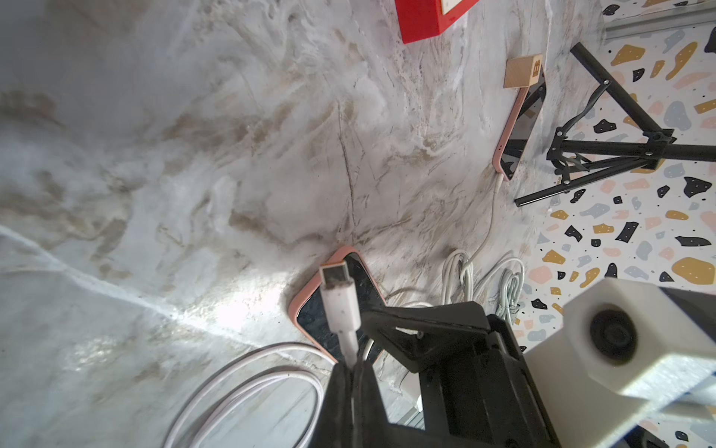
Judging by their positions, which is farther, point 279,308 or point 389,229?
point 389,229

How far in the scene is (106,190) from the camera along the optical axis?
108mm

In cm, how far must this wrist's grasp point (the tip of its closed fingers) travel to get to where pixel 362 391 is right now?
2.1

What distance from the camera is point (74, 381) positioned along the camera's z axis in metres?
0.12

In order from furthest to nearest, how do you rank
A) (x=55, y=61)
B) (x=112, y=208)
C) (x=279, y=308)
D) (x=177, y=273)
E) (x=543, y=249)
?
(x=543, y=249)
(x=279, y=308)
(x=177, y=273)
(x=112, y=208)
(x=55, y=61)

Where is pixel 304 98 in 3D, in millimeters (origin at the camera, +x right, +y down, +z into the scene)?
(-30, -77, 153)

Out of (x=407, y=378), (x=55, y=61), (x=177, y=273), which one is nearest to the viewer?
(x=55, y=61)

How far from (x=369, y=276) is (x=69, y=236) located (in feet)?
0.60

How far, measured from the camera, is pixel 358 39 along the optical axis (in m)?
0.17

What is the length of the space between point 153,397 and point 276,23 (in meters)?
0.21

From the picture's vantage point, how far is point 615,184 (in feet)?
2.14

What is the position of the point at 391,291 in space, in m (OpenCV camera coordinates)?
(0.043, 0.061, 0.281)

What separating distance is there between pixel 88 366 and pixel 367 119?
210 millimetres

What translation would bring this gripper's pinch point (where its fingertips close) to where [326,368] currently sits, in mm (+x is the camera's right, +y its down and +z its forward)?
(-27, 72, 148)

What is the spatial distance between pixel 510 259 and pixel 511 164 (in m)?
0.24

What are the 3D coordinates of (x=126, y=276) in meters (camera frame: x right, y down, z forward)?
(-0.109, 0.019, 0.120)

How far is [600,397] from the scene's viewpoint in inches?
4.12

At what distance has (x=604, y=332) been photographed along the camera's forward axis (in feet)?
0.33

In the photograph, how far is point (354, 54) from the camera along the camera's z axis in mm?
167

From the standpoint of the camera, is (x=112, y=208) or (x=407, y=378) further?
(x=407, y=378)

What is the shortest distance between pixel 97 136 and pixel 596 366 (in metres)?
0.22

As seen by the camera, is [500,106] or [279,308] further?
[500,106]

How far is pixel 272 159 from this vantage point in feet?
0.50

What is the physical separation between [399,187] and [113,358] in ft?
0.73

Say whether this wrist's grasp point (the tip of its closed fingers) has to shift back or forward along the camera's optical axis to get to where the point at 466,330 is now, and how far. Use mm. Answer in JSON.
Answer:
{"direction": "forward", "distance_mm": 54}

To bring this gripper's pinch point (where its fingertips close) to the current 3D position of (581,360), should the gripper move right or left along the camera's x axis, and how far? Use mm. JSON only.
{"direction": "right", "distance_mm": 94}

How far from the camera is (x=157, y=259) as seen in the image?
127 mm
